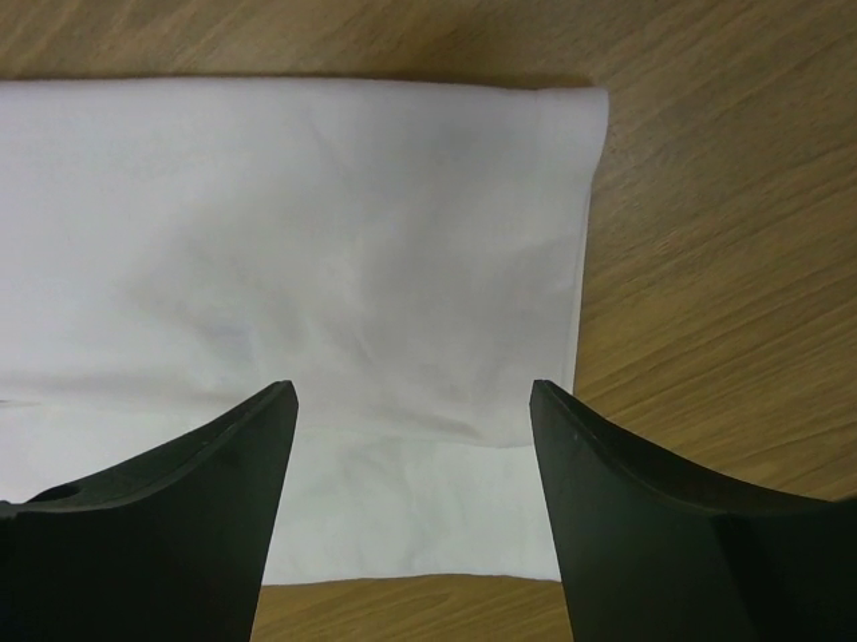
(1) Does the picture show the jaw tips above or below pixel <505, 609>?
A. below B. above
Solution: B
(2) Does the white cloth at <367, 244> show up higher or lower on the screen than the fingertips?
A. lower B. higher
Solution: B
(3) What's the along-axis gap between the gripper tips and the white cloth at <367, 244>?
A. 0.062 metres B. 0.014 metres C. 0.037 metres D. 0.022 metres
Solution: A
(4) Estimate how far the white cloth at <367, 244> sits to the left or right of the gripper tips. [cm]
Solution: Left by 1.7 centimetres.
